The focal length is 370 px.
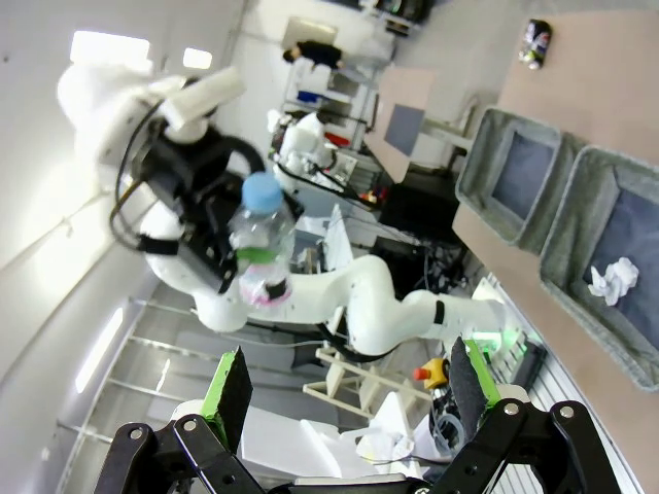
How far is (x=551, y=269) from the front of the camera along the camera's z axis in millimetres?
503

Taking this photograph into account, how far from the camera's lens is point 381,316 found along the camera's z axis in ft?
2.545

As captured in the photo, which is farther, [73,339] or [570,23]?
[73,339]

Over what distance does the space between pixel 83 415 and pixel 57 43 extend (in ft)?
8.716

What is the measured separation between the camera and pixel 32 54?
1.222 metres

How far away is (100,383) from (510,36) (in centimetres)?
425.0

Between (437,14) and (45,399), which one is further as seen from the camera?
(437,14)

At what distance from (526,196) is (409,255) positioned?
2283 millimetres

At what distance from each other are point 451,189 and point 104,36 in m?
2.423

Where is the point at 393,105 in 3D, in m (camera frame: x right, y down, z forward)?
(0.399, -0.932, 2.173)

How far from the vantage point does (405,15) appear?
410.6 centimetres

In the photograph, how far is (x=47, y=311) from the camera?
192.8cm

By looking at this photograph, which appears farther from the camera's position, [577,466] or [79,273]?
[79,273]

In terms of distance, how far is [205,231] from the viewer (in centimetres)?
32.6

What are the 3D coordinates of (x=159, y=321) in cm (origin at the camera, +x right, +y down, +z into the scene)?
(-178.1, 67.2, 367.2)

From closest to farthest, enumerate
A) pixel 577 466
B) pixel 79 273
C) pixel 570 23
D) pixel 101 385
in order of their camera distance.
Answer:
pixel 577 466
pixel 570 23
pixel 79 273
pixel 101 385

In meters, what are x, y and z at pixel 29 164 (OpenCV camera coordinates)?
(-1.576, -0.492, 1.498)

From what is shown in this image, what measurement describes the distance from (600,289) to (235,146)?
0.480m

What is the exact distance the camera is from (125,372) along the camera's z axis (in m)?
2.979

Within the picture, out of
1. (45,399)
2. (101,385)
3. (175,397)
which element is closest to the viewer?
(45,399)

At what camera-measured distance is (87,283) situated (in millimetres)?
2536

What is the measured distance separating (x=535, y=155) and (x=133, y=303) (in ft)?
12.968

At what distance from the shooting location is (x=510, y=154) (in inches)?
29.44
